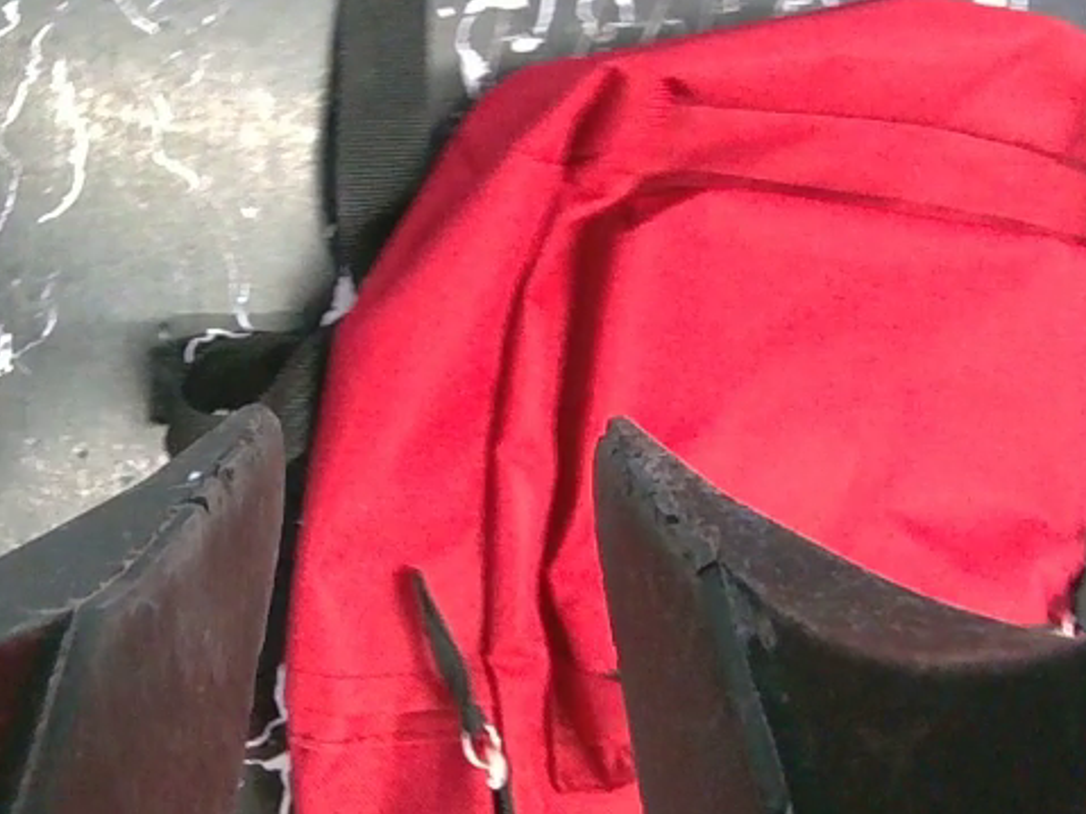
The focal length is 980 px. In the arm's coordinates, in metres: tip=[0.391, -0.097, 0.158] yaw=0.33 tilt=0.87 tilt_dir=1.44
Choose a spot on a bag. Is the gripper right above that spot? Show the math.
Bag: pixel (810, 239)
Spot straight below the gripper: (205, 326)
Offset right in the picture ≈ 0.170 m
Offset up in the picture ≈ 0.023 m
Picture right, in the arm's axes = (cos(yaw), sin(yaw)) = (cos(0.33), sin(0.33)) = (0.946, 0.324)
Picture up, in the arm's axes = (-sin(yaw), cos(yaw)) = (-0.324, 0.946)
Move = offset right × picture right + offset up × picture up = 0.170 × (0.946, 0.324) + 0.023 × (-0.324, 0.946) = (0.153, 0.077) m
Goal = tip + move = (0.391, -0.097) + (0.153, 0.077) = (0.544, -0.020) m
Length of the move = √(0.153² + 0.077²) = 0.171 m
Lined up (within 0.02 m)? 0.171 ≥ 0.02, so no
